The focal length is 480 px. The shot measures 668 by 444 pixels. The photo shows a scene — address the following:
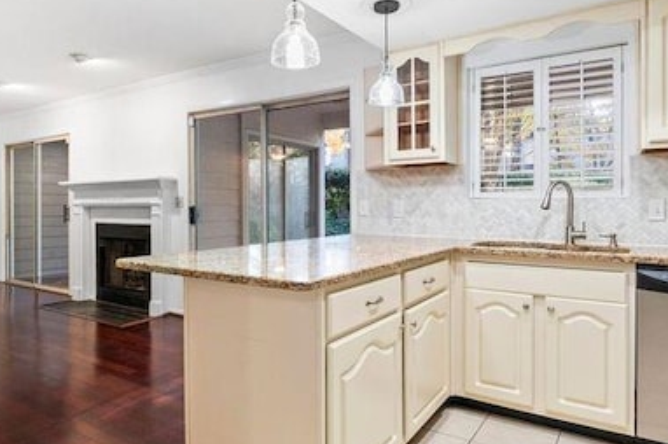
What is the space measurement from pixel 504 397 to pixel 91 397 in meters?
2.29

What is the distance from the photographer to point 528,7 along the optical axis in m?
2.48

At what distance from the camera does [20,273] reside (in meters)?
6.52

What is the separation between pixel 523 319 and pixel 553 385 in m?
0.33

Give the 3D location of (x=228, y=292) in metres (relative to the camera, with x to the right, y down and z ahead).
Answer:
(-0.37, 0.24, 1.64)

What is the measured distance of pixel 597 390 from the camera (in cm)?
229

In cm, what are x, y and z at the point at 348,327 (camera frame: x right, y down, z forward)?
(5, 35, 163)

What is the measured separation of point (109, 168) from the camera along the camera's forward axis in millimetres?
5219

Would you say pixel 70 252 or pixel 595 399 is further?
pixel 70 252

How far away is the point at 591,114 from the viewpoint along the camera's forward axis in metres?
2.79

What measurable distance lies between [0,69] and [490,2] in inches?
171

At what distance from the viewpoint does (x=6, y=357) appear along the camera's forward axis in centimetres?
339

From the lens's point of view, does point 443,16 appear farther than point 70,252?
No

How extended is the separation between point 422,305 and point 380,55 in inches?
76.3

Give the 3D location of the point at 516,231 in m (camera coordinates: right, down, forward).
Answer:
(1.10, 0.05, 2.97)

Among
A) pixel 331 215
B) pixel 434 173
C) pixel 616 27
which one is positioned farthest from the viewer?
pixel 331 215

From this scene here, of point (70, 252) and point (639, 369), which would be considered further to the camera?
point (70, 252)

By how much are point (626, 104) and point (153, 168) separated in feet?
13.5

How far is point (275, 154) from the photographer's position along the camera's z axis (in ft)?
13.9

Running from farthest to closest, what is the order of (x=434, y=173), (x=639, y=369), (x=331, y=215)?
(x=331, y=215) → (x=434, y=173) → (x=639, y=369)

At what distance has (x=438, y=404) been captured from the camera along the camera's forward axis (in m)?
2.45

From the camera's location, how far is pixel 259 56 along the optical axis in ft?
13.3

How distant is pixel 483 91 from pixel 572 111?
532 millimetres
